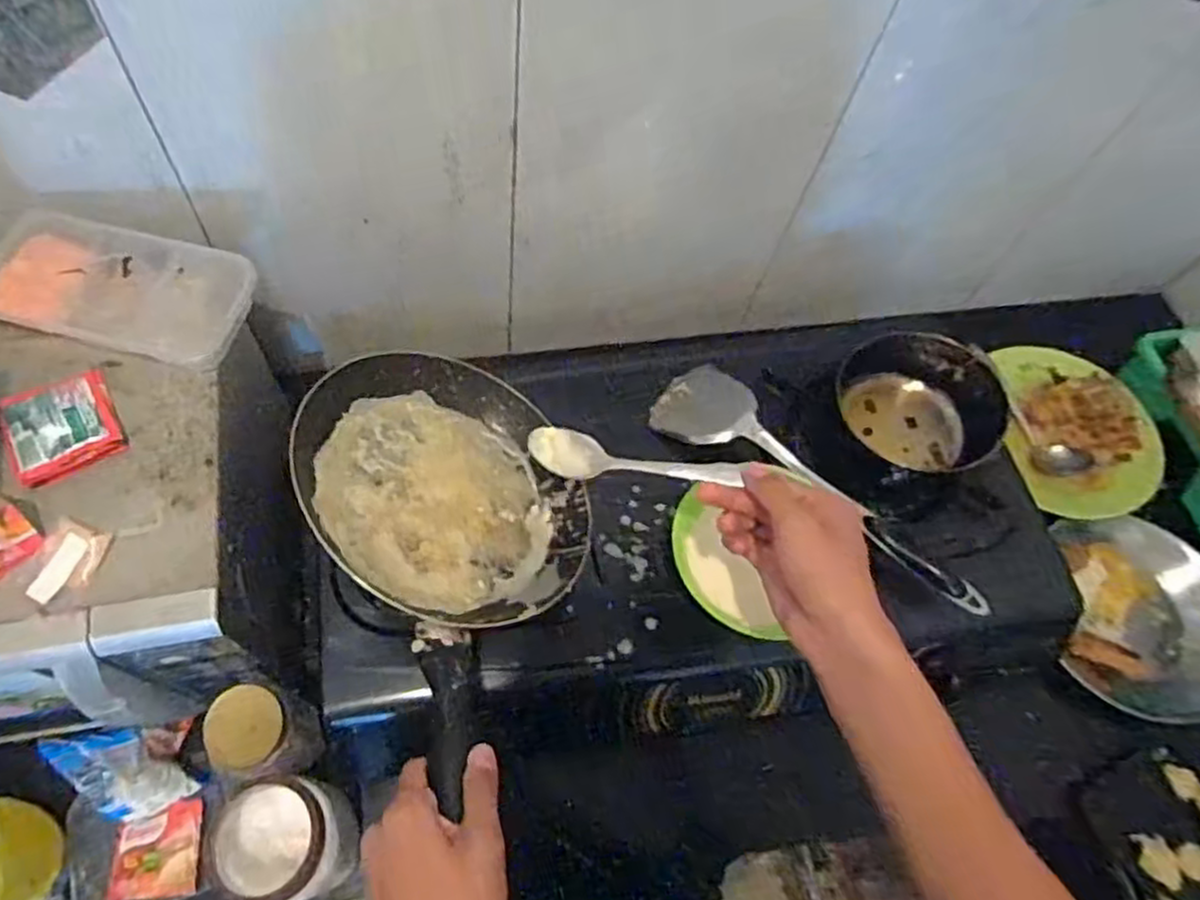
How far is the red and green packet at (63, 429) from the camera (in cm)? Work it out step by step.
Edge pixels: (4, 448), (116, 409)
Physical span across the line of sight ≈ 9.0 cm
Span in pixels = √((116 - 4)² + (448 - 409)²) = 119 px
Focal length ≈ 740 px
Distance from the camera = focal length · physical span / span in pixels = 740 · 9.0 / 119 = 56.0 cm
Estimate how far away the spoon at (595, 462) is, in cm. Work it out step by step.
Edge pixels: (527, 441), (741, 487)
Physical span across the line of sight ≈ 15.8 cm
Span in pixels = √((741 - 527)² + (487 - 441)²) = 219 px
Distance from the camera = focal length · physical span / span in pixels = 740 · 15.8 / 219 = 53.4 cm
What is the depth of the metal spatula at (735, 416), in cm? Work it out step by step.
Edge pixels: (650, 410), (989, 607)
Physical span across the line of sight ≈ 37.7 cm
Span in pixels = √((989 - 650)² + (607 - 410)²) = 392 px
Distance from the camera = focal length · physical span / span in pixels = 740 · 37.7 / 392 = 71.2 cm
